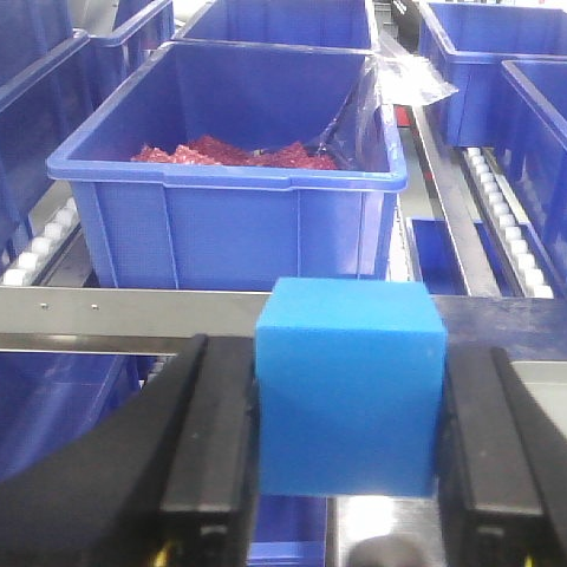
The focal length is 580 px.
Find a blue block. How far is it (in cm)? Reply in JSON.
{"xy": [349, 378], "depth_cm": 10.5}
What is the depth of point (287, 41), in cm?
133.3
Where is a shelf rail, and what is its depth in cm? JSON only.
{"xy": [86, 308], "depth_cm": 65.4}
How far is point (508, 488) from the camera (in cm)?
7.8
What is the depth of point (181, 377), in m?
0.10
